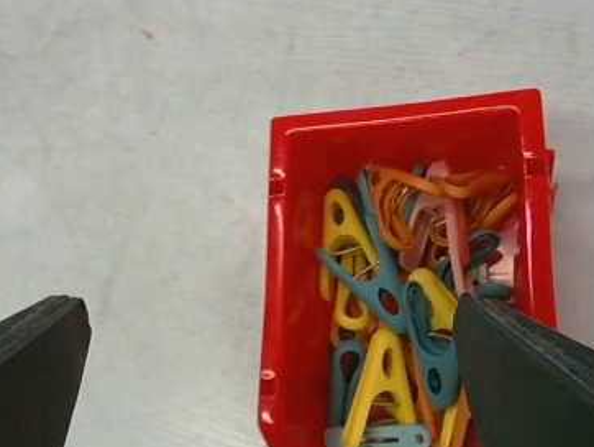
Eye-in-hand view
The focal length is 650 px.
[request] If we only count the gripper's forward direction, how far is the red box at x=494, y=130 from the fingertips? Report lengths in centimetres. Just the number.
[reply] 12.7
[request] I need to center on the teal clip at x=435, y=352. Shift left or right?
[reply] right
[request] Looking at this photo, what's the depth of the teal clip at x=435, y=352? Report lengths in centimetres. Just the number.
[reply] 28.6
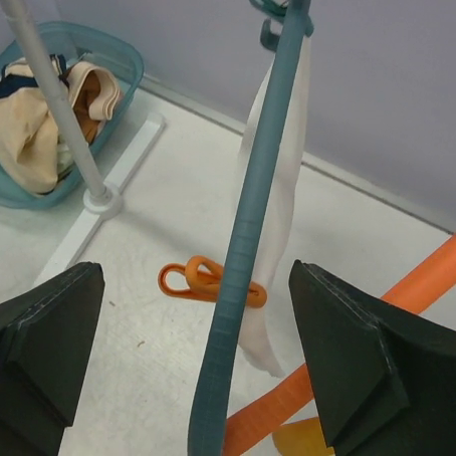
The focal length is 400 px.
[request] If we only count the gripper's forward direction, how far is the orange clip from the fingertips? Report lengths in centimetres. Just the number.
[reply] 1.1
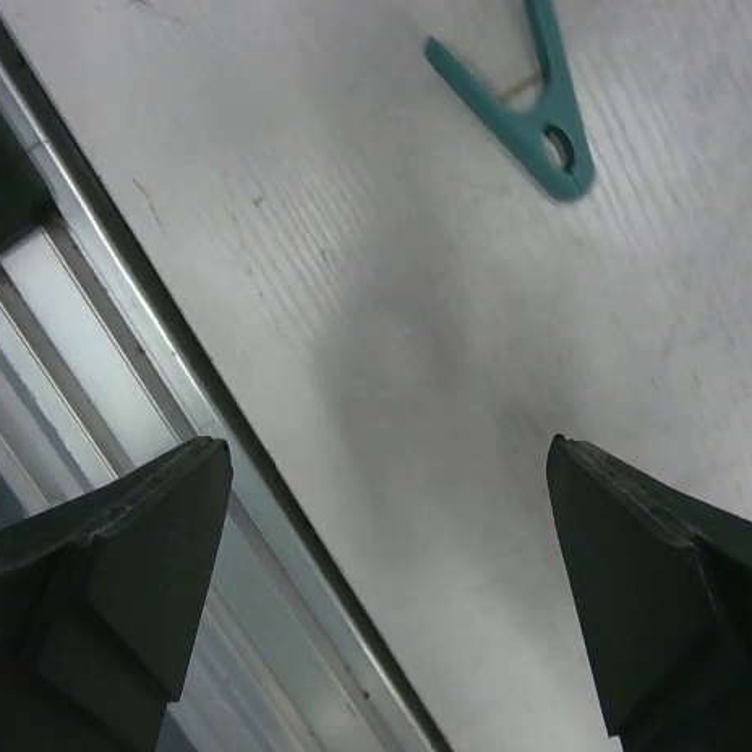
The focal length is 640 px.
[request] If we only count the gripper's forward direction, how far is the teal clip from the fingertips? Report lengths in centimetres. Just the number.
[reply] 7.2
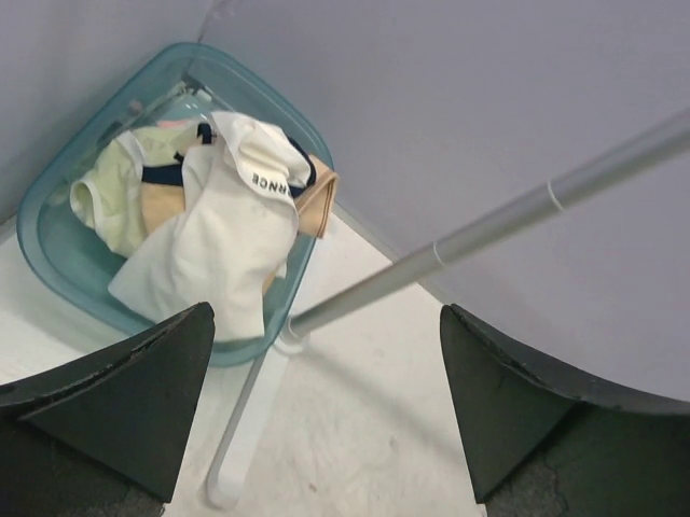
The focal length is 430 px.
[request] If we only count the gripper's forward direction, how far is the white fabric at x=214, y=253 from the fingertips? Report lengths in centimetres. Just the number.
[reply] 15.7
